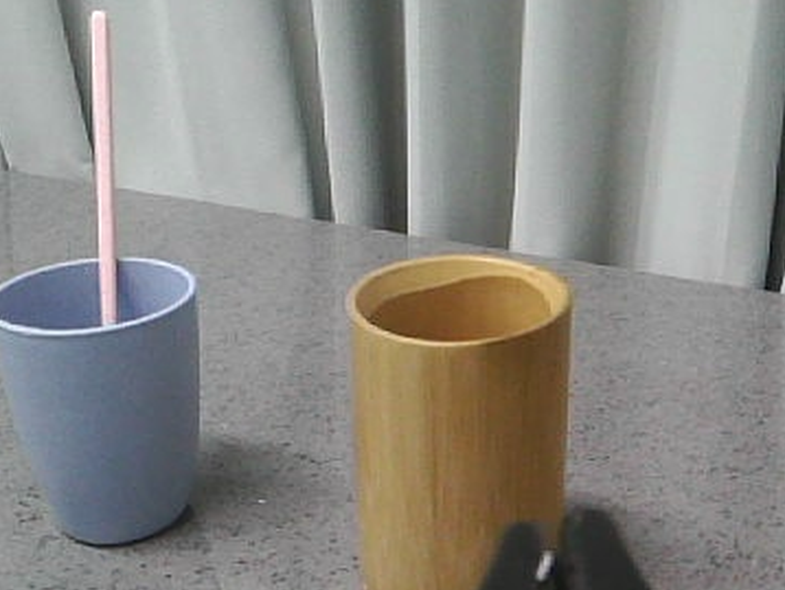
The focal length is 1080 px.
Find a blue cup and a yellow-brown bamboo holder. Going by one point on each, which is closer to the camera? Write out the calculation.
Blue cup: at (106, 395), depth ~ 41.6 cm
Yellow-brown bamboo holder: at (472, 466), depth ~ 36.5 cm
Depths: 36.5 < 41.6
Closer to the camera: yellow-brown bamboo holder
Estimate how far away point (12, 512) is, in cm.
47.5
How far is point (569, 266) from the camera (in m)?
0.767
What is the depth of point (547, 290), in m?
0.409
